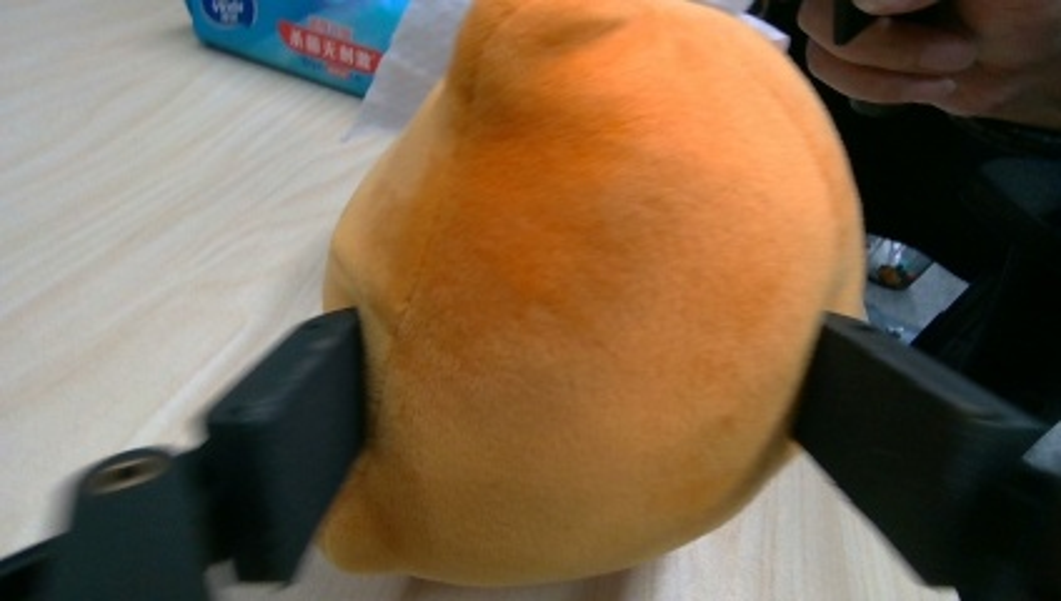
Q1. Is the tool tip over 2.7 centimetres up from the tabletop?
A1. Yes.

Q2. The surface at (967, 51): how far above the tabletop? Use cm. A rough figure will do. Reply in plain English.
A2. It's 11 centimetres up.

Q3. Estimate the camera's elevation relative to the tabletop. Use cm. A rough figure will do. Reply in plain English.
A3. The camera is at 14 centimetres.

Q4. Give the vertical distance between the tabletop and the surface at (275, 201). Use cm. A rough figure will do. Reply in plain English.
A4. It's 0 centimetres up.

